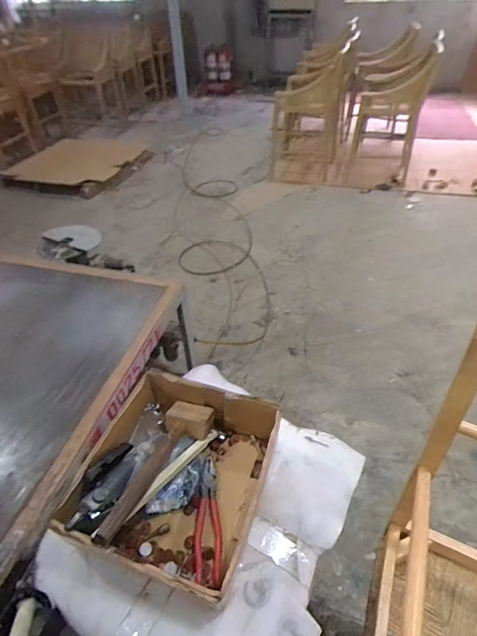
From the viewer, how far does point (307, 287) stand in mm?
2252

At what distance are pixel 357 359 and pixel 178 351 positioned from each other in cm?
87.8

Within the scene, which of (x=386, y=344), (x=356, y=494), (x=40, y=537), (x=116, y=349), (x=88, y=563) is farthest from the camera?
(x=386, y=344)

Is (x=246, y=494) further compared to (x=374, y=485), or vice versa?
(x=374, y=485)

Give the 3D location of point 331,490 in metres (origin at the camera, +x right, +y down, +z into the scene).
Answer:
(0.179, 0.331, 0.731)

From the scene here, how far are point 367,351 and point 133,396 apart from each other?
141.6cm

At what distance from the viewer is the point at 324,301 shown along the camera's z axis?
2194 mm

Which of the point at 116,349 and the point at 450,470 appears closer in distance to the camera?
the point at 116,349

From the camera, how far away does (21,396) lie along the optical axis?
842mm

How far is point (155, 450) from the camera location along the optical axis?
661 mm

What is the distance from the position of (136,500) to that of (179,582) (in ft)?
0.442

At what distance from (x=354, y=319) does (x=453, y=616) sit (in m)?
1.460

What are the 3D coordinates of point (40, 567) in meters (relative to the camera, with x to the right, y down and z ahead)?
(-0.337, 0.424, 0.645)

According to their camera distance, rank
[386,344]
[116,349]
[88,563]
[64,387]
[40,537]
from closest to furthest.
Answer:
[88,563] < [40,537] < [64,387] < [116,349] < [386,344]

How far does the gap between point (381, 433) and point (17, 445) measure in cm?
132.7

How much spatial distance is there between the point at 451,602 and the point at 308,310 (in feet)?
4.984

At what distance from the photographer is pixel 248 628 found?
22.41 inches

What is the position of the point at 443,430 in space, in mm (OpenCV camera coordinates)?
(309, 170, 573)

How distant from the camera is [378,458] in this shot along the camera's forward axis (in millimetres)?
1508

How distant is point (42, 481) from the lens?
0.726 metres

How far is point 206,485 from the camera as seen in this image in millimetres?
691

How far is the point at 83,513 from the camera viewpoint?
57.2 cm

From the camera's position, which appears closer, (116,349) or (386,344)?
(116,349)
